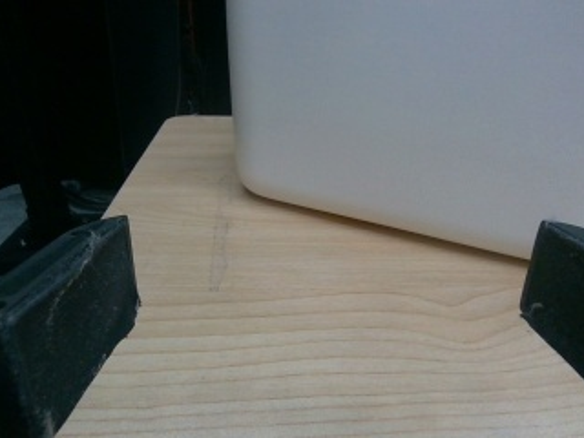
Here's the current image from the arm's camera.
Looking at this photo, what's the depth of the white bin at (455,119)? 0.199 m from the camera.
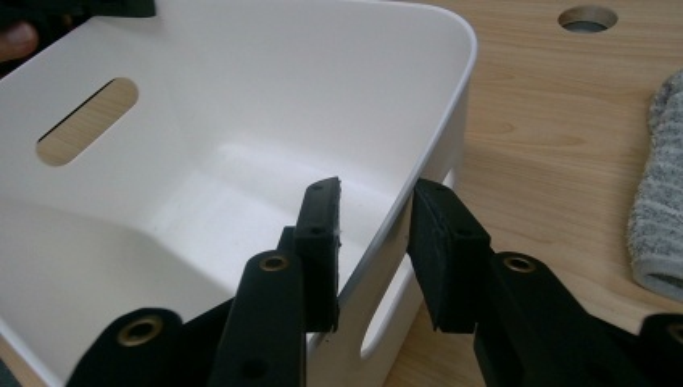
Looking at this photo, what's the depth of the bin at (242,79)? 0.270 m from the camera.
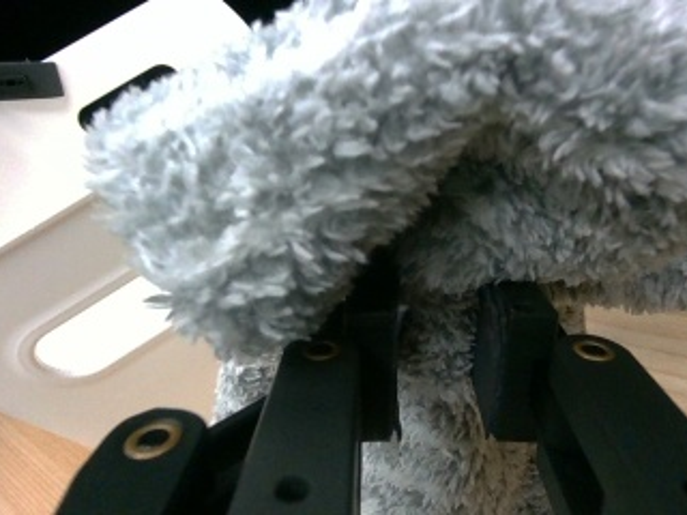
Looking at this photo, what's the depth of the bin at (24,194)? 0.340 m from the camera.
